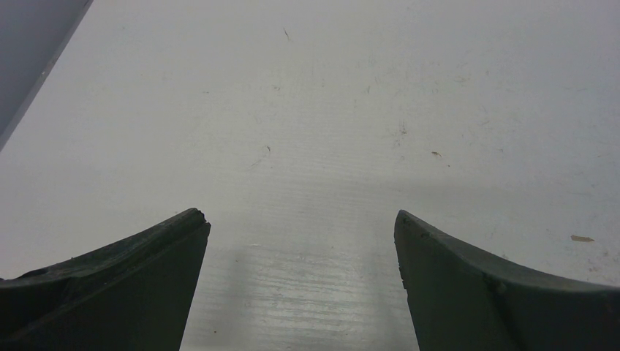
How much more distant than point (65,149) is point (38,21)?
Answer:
About 60 mm
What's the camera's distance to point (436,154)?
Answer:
About 218 mm
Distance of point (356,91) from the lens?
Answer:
About 245 mm
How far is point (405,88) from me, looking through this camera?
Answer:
About 245 mm
